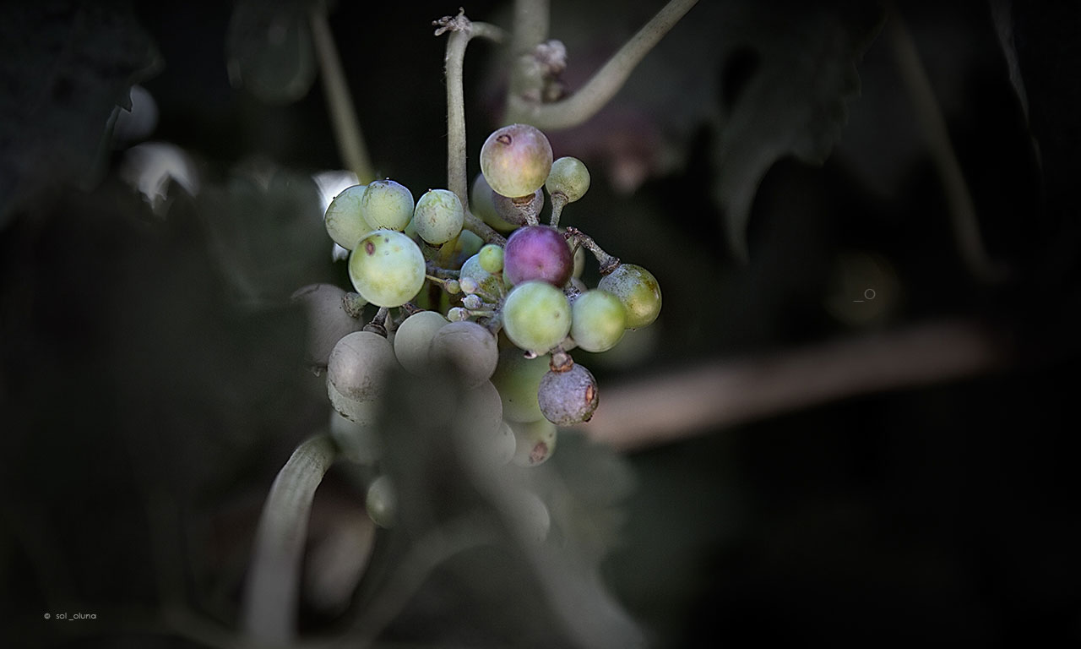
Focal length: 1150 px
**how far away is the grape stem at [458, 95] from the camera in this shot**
18.4 cm.

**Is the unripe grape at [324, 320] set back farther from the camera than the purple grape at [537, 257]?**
Yes.

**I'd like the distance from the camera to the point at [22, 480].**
22.0 cm.

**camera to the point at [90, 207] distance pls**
22.4 cm.

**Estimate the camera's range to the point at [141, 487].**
22.3 cm.

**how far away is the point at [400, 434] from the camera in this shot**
16.1 cm.

